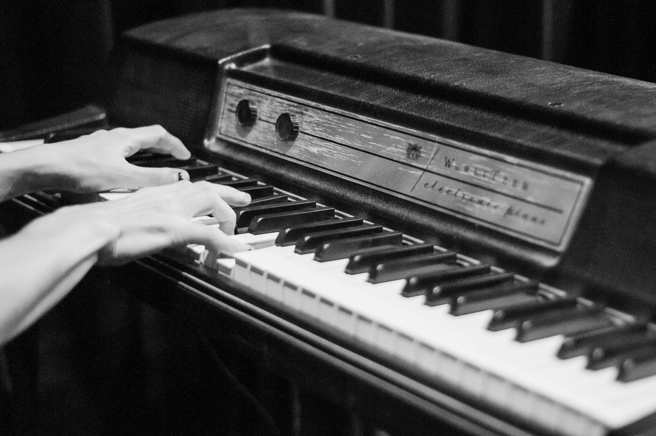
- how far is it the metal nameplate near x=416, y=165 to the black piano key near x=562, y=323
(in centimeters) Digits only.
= 29.4
